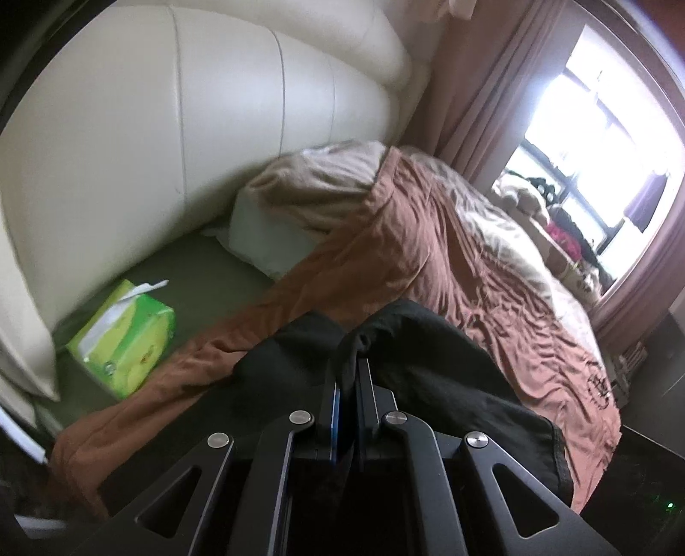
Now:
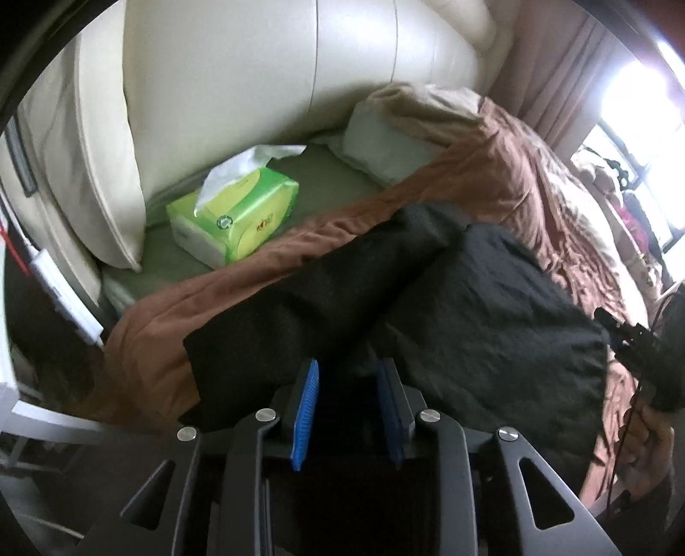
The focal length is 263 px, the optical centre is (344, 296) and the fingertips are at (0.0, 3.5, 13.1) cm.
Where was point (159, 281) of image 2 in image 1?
[76, 409]
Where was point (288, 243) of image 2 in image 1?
[170, 372]
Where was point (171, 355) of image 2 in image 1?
[98, 482]
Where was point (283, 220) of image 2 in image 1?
[167, 344]
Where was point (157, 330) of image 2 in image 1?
[83, 458]
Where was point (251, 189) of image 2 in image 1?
[128, 328]
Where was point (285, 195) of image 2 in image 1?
[161, 324]
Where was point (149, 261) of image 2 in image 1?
[65, 390]
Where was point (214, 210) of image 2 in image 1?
[100, 356]
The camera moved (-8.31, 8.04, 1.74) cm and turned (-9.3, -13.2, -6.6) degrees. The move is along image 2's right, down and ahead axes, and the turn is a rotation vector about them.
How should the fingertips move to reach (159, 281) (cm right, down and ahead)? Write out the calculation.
Same point in image 1: (76, 409)
Lens distortion: too large to triangulate
Estimated depth ≈ 22.2 cm
Right of the camera ≈ -19.1 cm
Down from the camera ≈ -1.6 cm
Offset = (right, down, depth) − fingertips = (-19.1, -1.6, 22.2) − (0.0, 3.5, 13.1) = (-19.1, -5.1, 9.1) cm
Would closing now pinch that exact spot? no
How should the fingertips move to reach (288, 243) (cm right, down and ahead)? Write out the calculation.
Same point in image 1: (170, 372)
Lens distortion: too large to triangulate
Estimated depth ≈ 27.4 cm
Right of the camera ≈ -6.0 cm
Down from the camera ≈ -5.7 cm
Offset = (right, down, depth) − fingertips = (-6.0, -5.7, 27.4) − (0.0, 3.5, 13.1) = (-6.0, -9.2, 14.3) cm
Would closing now pinch that exact spot? no
